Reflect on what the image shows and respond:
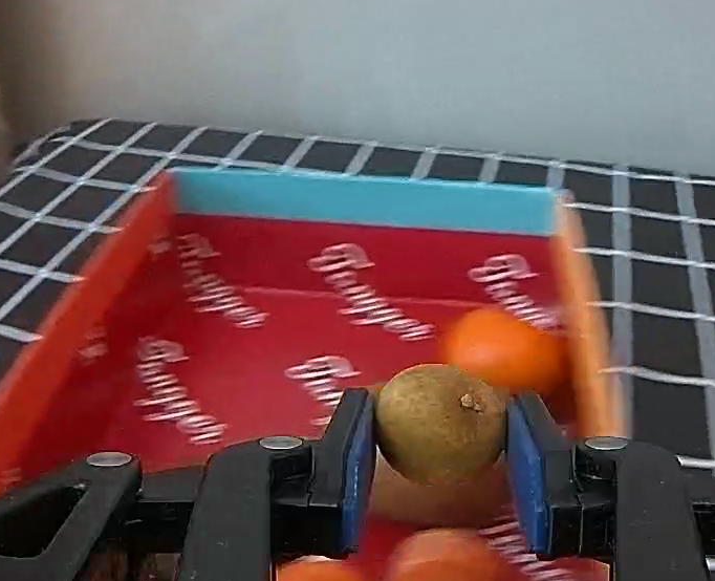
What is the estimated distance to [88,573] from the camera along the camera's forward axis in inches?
3.00

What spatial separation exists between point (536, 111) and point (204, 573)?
46.2cm

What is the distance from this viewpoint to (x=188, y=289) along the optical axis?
346mm

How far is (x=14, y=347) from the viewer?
0.319 meters

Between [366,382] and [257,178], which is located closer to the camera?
[366,382]

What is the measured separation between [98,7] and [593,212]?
38.7 centimetres

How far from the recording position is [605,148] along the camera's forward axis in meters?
0.493

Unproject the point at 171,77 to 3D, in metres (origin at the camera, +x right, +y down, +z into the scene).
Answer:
(-0.139, -0.154, 0.552)

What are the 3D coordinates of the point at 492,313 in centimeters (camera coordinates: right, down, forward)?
(4.7, 0.8, 27.0)

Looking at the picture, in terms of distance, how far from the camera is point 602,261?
14.71 inches

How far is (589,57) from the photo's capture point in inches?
18.35

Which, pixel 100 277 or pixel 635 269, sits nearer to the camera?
pixel 100 277

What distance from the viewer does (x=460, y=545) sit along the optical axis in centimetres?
19.8

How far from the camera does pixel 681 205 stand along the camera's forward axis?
16.51 inches

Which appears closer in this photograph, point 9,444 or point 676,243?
point 9,444

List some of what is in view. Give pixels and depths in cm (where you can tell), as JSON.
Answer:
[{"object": "box", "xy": [369, 205], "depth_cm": 32.5}, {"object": "fruit", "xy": [442, 422]}]

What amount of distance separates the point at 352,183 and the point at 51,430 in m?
0.158

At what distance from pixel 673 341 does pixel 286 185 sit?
178mm
